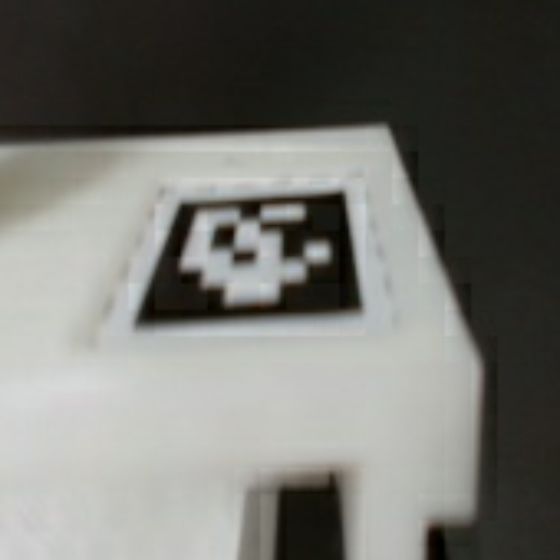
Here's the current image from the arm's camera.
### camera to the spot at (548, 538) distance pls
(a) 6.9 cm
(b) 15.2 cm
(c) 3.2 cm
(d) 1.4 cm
(b)

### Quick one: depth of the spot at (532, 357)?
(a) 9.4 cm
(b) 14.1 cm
(b)

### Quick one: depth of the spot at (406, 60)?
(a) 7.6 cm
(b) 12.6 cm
(b)

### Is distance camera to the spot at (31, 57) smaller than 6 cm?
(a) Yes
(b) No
(b)

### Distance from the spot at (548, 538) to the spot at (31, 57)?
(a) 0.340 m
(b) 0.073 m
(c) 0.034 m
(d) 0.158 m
(d)

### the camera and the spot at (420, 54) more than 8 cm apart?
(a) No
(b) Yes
(b)

